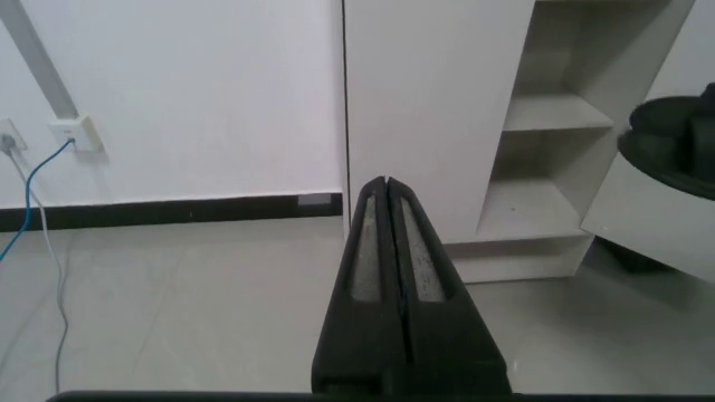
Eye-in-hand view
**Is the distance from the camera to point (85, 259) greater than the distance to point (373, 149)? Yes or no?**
yes

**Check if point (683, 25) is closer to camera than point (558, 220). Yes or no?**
yes

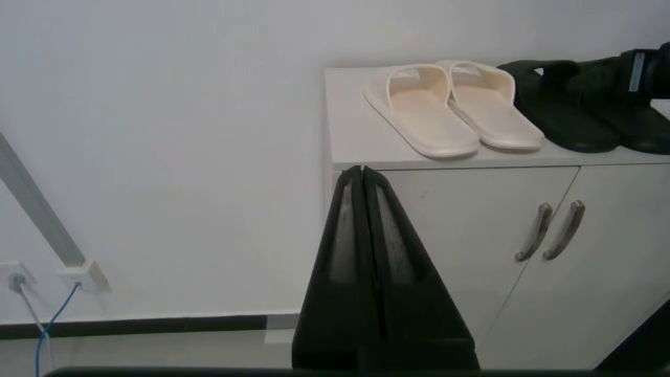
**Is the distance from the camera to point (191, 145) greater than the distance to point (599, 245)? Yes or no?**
yes

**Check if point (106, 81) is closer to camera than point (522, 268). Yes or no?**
no

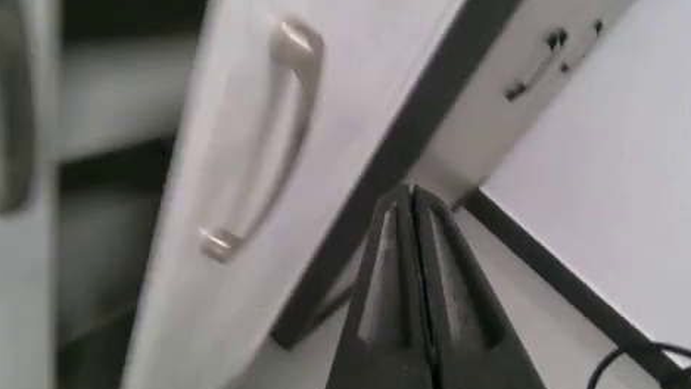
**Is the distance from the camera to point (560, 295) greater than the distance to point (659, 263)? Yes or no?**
yes

